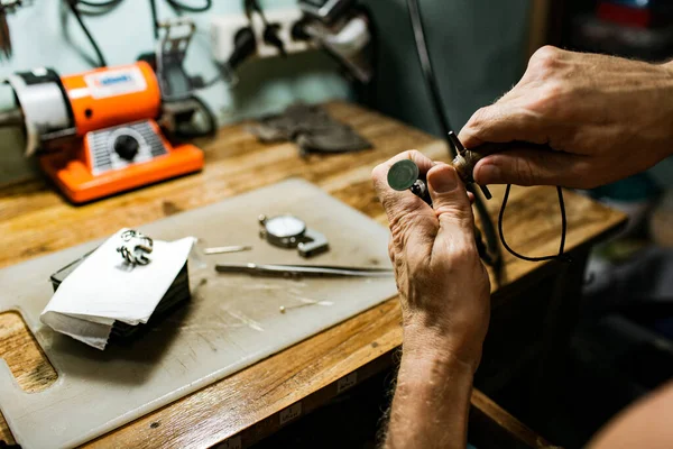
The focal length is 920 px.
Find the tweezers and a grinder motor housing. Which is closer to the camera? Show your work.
Tweezers: pixel (303, 269), depth ≈ 77.5 cm
Grinder motor housing: pixel (99, 129), depth ≈ 89.5 cm
Compare the depths: 77.5 < 89.5
Closer: tweezers
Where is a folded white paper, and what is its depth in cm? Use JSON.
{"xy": [113, 290], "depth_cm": 69.4}
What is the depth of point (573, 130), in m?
0.636
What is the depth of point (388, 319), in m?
0.735
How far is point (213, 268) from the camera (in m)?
0.781
